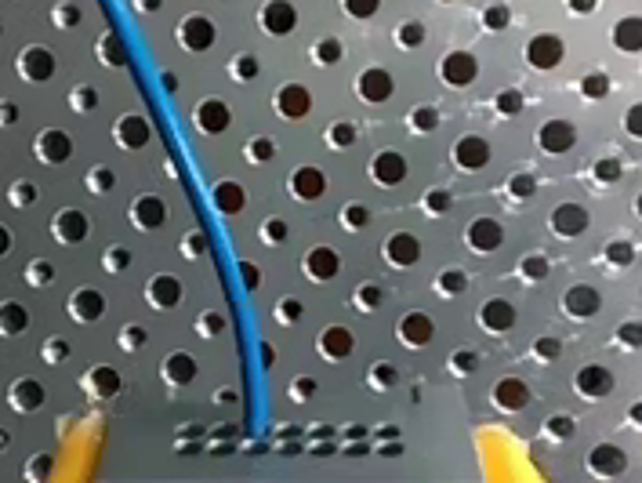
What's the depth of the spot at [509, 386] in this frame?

It's roughly 10.8in from the lens.

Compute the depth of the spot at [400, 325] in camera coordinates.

10.7in from the camera.

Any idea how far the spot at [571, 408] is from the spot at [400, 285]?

Straight line: 2.0in.

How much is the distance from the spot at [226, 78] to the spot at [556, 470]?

Around 5.0in, point to point.

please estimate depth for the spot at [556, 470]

It's about 10.7in away.

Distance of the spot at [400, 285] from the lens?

10.6in, roughly.

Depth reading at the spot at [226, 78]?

10.5in, roughly.

